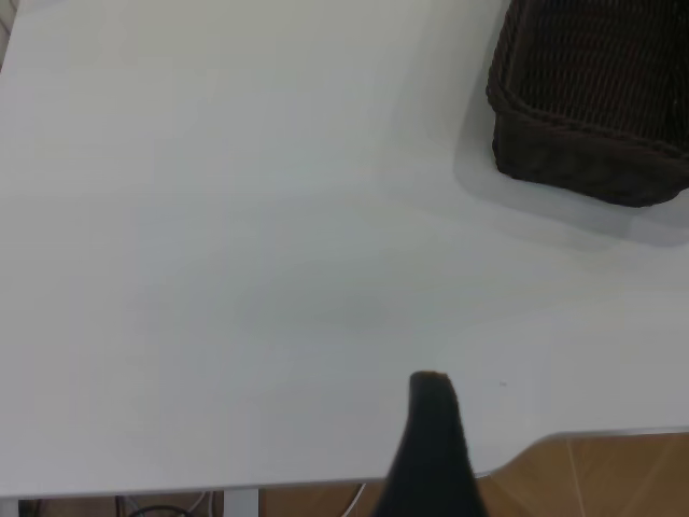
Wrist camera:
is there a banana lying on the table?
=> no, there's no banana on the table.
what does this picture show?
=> it's a view down onto a mostly bare white tabletop, with a dark woven basket at the upper right, a blurry black gripper finger at the bottom, and a brown surface and some cables below the table's edge.
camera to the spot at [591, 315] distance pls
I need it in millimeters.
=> roughly 508 mm
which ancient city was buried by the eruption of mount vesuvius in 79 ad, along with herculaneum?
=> it was pompeii.
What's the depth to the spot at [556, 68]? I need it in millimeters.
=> roughly 595 mm
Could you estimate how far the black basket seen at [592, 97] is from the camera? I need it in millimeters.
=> roughly 583 mm
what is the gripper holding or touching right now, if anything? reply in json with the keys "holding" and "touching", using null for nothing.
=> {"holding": null, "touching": null}
